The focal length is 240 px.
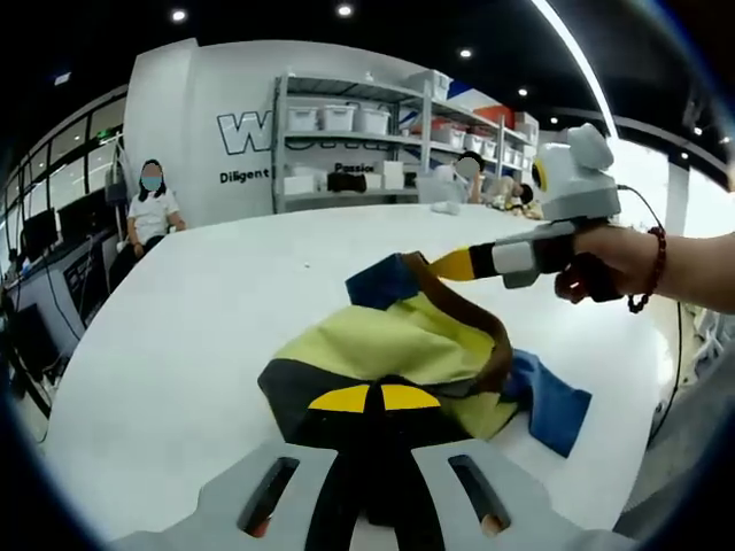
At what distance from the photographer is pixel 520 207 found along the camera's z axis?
54.02 inches

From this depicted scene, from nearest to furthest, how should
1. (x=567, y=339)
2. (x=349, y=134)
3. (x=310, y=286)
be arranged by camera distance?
(x=567, y=339)
(x=310, y=286)
(x=349, y=134)

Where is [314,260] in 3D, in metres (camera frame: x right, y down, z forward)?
(-0.121, -0.031, 0.491)

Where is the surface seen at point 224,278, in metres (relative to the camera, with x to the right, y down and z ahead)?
(-0.280, 0.006, 0.399)

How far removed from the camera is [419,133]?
2553 mm

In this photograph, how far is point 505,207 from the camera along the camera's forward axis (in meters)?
1.312

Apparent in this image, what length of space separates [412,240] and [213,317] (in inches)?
19.85

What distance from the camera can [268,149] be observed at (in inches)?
82.67

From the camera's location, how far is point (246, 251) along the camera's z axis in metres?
0.526

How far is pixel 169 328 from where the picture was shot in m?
0.251

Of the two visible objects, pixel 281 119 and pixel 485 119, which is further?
pixel 485 119

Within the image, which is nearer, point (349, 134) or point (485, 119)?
point (349, 134)

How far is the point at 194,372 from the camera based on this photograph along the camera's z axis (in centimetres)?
19.6

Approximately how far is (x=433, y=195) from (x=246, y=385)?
136.7 cm

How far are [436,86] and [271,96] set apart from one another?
6.128 feet

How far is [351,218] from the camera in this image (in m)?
0.847

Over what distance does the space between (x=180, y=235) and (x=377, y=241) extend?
72.2cm
